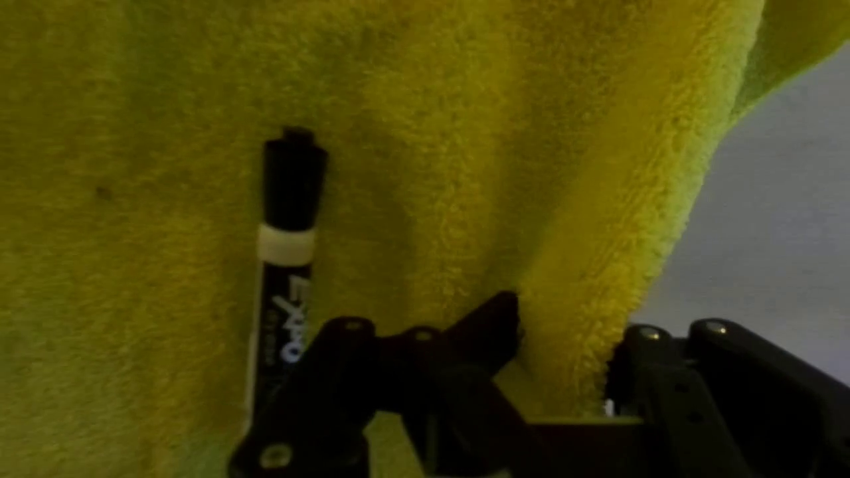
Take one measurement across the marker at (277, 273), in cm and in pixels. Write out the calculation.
Physical size ≈ 1.5 cm
Edges: (259, 272), (310, 276)
Size in the image = √((310 - 259)² + (276 - 272)²) = 51 px
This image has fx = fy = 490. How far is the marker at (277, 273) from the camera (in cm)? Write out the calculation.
Depth = focal length · physical size / size in the image = 490 · 1.5 / 51 = 14.4 cm
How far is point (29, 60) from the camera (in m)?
0.125
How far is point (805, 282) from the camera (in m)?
0.184
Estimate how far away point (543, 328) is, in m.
0.139
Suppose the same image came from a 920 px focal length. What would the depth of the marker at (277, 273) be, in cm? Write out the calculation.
Depth = focal length · physical size / size in the image = 920 · 1.5 / 51 = 27.1 cm
